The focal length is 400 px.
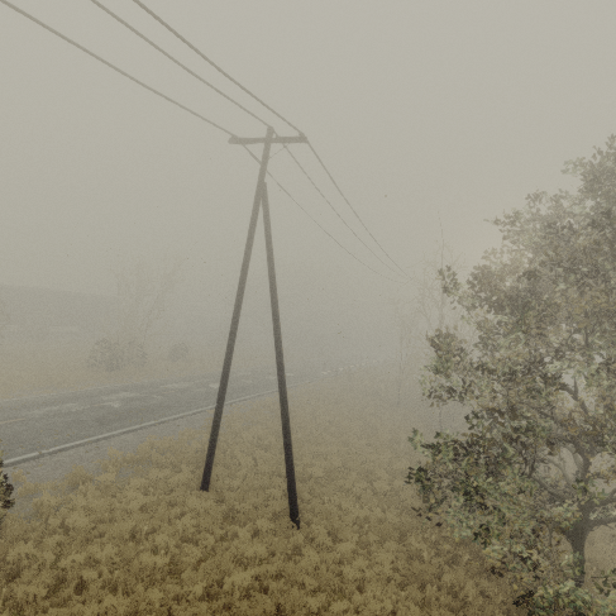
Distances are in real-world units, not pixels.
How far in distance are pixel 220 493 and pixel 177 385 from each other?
16825 millimetres

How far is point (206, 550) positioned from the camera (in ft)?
34.4

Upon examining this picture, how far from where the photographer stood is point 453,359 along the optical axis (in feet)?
33.3

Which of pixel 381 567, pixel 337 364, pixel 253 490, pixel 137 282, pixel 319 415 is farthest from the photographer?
pixel 337 364

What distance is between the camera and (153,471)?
14175 millimetres

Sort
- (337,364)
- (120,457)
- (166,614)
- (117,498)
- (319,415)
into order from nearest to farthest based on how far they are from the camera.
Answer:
(166,614), (117,498), (120,457), (319,415), (337,364)

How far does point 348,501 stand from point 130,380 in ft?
69.8

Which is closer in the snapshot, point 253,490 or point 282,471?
point 253,490

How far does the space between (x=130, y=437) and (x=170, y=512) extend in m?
7.54

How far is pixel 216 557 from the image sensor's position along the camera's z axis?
9.41 m

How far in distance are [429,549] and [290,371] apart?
105 feet

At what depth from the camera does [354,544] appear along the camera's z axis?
11.3 metres

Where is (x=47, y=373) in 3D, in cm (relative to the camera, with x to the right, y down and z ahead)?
(-1759, 456, 2650)

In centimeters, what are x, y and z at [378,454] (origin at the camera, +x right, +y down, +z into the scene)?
(352, 744, 1992)

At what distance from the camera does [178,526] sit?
10618 mm

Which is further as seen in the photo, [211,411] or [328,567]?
[211,411]

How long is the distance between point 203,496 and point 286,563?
3.79 metres

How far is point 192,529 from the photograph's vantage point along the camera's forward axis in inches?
422

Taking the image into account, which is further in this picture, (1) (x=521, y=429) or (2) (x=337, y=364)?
(2) (x=337, y=364)
